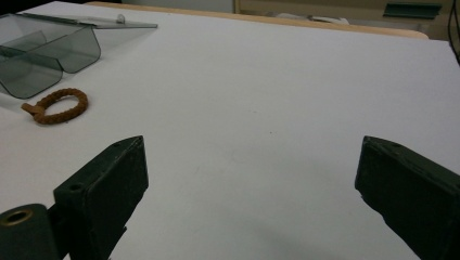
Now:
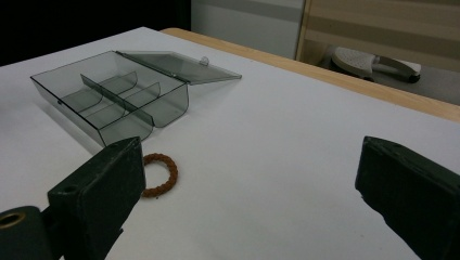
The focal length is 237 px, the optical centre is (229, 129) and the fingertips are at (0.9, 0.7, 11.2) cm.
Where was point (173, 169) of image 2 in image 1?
[82, 97]
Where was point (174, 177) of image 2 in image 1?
[83, 103]
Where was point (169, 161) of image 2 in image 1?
[78, 92]
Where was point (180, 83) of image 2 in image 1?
[84, 27]
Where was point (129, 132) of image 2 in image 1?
[39, 82]
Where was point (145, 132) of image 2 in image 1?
[55, 79]
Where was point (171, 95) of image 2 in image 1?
[78, 42]
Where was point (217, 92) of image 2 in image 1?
[133, 41]
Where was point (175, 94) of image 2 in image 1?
[81, 40]
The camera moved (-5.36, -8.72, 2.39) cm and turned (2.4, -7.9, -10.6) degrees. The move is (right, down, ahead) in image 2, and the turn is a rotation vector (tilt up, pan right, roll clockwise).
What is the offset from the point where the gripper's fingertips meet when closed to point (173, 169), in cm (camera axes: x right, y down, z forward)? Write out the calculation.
Same point in image 1: (82, 97)
Lens distortion: small
With the camera's turn undone = (82, 97) rotated by (-2.4, 7.9, 10.6) degrees = (131, 87)
Disparity in y = 87 - 169 = -82 px
Pixels from centre = 87 - 129 = -42 px
Depth = (focal length · move down - pixels from centre · move ahead) / disparity = (237 · (-8.72) - (-42) · 2.39) / (-82) = (-2066.64 - (-100.38)) / (-82) = -1966.26 / (-82) = 24.0 cm
Right of the camera = (x - centre x) · depth / focal length = (173 - 229) · 24.0 / 237 = -5.7 cm
Down from the camera = (y - centre y) · depth / focal length = (169 - 129) · 24.0 / 237 = 4.1 cm
From the fingertips = (right, down, depth) - fingertips = (-5.7, 4.1, 24.0) - (0.9, 0.7, 11.2) = (-6.6, 3.4, 12.8) cm
Would closing now pinch that exact spot? no
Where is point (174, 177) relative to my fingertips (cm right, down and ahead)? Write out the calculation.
Same point in image 1: (83, 103)
Lens distortion: small
With the camera's turn undone = (83, 103) rotated by (-2.4, 7.9, 10.6) degrees = (131, 93)
Disparity in y = 93 - 177 = -84 px
Pixels from centre = 93 - 129 = -36 px
Depth = (focal length · move down - pixels from centre · move ahead) / disparity = (237 · (-8.72) - (-36) · 2.39) / (-84) = (-2066.64 - (-86.04)) / (-84) = -1980.6 / (-84) = 23.6 cm
Right of the camera = (x - centre x) · depth / focal length = (174 - 229) · 23.6 / 237 = -5.5 cm
Down from the camera = (y - centre y) · depth / focal length = (177 - 129) · 23.6 / 237 = 4.8 cm
From the fingertips = (right, down, depth) - fingertips = (-5.5, 4.8, 23.6) - (0.9, 0.7, 11.2) = (-6.4, 4.1, 12.4) cm
Would closing now pinch that exact spot? no
